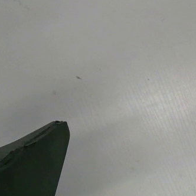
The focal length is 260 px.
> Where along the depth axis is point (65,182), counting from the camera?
About 34.0 cm.
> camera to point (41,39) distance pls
About 34.8 cm.
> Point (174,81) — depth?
About 33.0 cm.
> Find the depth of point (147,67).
About 33.4 cm.
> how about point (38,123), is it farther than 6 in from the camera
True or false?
True.
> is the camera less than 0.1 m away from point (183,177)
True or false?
False.
